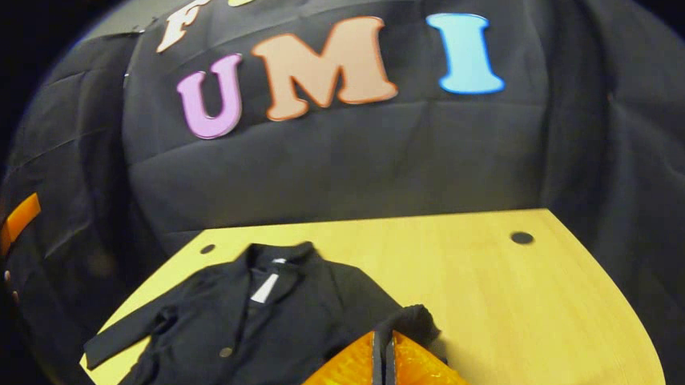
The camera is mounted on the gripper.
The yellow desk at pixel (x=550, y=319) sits 26 cm from the camera.
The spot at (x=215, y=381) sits 26 cm from the camera.
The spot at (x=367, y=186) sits 75 cm from the camera.
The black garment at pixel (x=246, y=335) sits 35 cm from the camera.
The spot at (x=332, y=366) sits 9 cm from the camera.
